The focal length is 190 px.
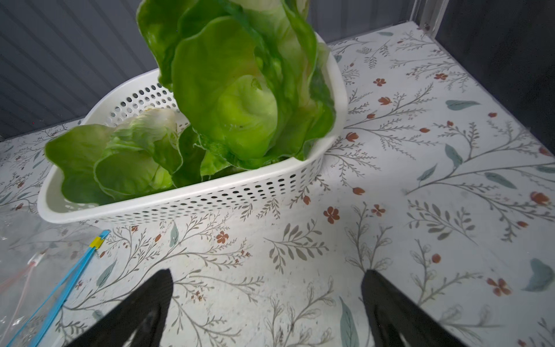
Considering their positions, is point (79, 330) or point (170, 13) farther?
point (79, 330)

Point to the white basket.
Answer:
[210, 192]

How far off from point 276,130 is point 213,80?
0.06m

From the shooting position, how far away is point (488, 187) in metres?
0.19

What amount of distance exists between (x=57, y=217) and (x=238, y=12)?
245mm

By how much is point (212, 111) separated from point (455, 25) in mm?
436

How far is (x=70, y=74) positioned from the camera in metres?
0.46

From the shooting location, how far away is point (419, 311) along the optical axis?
69 millimetres

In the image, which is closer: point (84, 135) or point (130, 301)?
point (130, 301)

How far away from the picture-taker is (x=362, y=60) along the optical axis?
330mm

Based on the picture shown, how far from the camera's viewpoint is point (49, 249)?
0.29m

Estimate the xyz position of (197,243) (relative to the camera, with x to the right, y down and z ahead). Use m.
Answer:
(-0.086, 0.082, 0.235)

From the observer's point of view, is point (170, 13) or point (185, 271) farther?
point (185, 271)

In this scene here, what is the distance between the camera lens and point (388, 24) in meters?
0.39

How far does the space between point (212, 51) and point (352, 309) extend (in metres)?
0.22

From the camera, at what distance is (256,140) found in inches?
5.99

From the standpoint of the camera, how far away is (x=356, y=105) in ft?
0.92

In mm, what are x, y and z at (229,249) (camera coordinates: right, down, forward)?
(-45, 83, 221)
